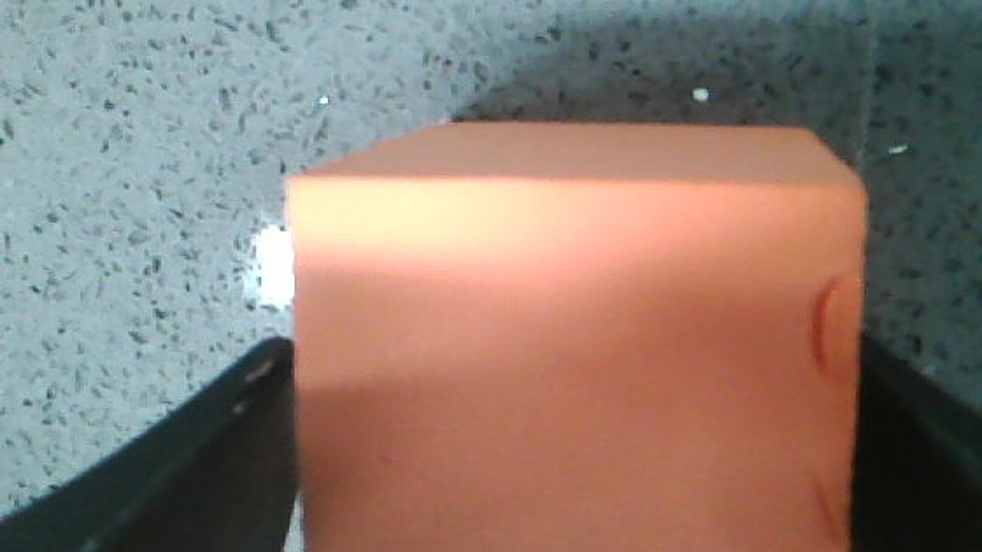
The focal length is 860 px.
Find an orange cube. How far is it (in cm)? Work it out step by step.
Position in the image: (579, 332)
Opposite edges: (297, 362), (856, 362)
Size in pixels = 856 - 297 = 559 px
Real size ≈ 5.8 cm
Distance from the camera = focal length × real size / size in pixels = 860 × 5.8 / 559 = 8.9 cm
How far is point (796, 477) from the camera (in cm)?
8.9
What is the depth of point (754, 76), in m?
0.143
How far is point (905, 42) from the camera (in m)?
0.139
